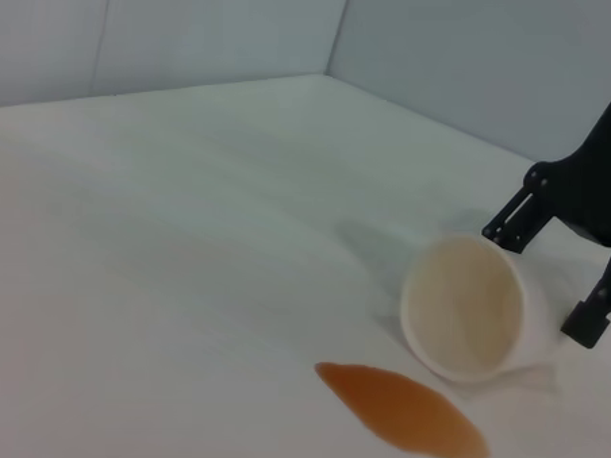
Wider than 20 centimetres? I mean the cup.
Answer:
No
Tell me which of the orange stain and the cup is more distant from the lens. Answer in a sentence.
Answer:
Of the orange stain and the cup, the more distant from the viewpoint is the cup.
